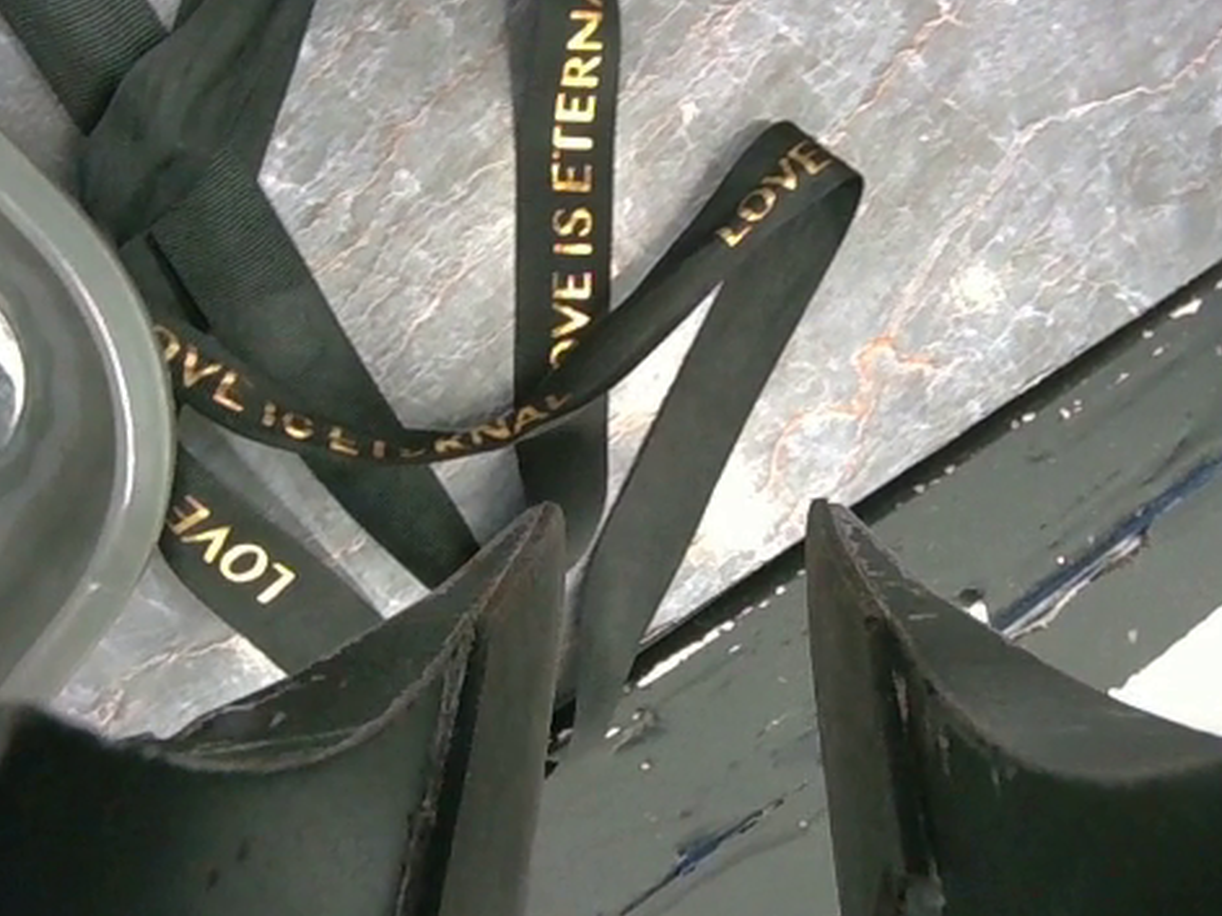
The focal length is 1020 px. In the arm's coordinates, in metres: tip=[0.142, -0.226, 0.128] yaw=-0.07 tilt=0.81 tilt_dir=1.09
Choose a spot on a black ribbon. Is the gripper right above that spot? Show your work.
Black ribbon: at (175, 107)
Where the gripper would land: (516, 417)
Offset right in the image ≈ -0.071 m
Offset up in the image ≈ 0.071 m
Image right, in the arm's axes = (cos(yaw), sin(yaw)) = (cos(-0.07), sin(-0.07)) = (0.998, -0.070)
Image up, in the arm's axes = (-sin(yaw), cos(yaw)) = (0.070, 0.998)
Move = offset right · image right + offset up · image up = -0.071 · (0.998, -0.070) + 0.071 · (0.070, 0.998) = (-0.066, 0.076) m
Target = tip + move = (0.142, -0.226) + (-0.066, 0.076) = (0.076, -0.150) m
Distance to move = √((-0.066)² + 0.076²) = 0.101 m
Lined up (within 0.02 m)? 0.101 ≥ 0.02, so no
